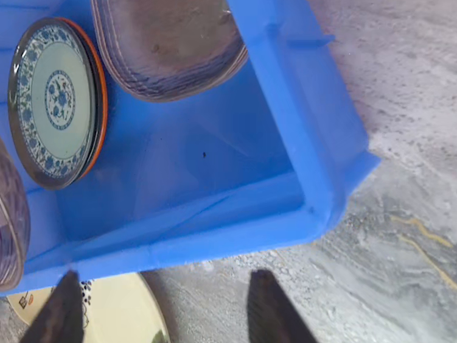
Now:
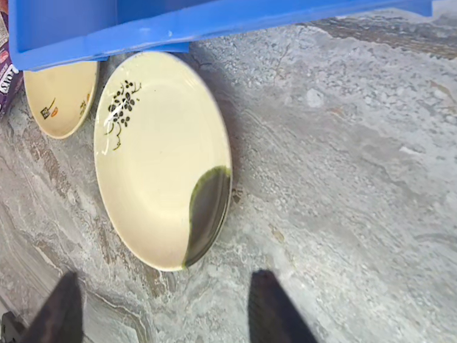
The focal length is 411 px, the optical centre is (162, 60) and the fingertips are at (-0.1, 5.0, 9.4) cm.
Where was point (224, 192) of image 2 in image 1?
out of view
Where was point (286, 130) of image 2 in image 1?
[198, 291]
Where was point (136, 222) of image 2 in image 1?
out of view
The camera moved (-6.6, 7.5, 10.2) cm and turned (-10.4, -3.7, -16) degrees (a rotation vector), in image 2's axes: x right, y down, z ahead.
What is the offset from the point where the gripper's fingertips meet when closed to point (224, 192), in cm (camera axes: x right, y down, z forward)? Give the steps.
In image 1: out of view, so can't triangulate
Depth by eye ~ 26.0 cm
Right of the camera ~ 3.9 cm
Down from the camera ~ 7.8 cm
Offset = (right, down, depth) - fingertips = (3.9, 7.8, 26.0) - (-0.1, 5.0, 9.4) = (4.0, 2.8, 16.6) cm
Between the fingers? no
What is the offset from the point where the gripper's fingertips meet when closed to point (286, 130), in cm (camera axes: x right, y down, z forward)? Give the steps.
In image 1: (198, 291)
Lens distortion: small
Corrected for the turn = (198, 291) rotated by (10.4, 3.7, 16) degrees = (170, 207)
Parallax in x = 170 - 286 = -116 px
Pixels from centre = 170 - 162 = 8 px
Depth = (focal length * move right - pixels from centre * move ahead) / parallax = (411 * (-6.6) - 8 * 10.2) / (-116) = (-2712.6 - 81.6) / (-116) = -2794.2 / (-116) = 24.1 cm
Right of the camera ~ 7.3 cm
Down from the camera ~ 3.9 cm
Offset = (right, down, depth) - fingertips = (7.3, 3.9, 24.1) - (-0.1, 5.0, 9.4) = (7.4, -1.1, 14.7) cm
Between the fingers? no
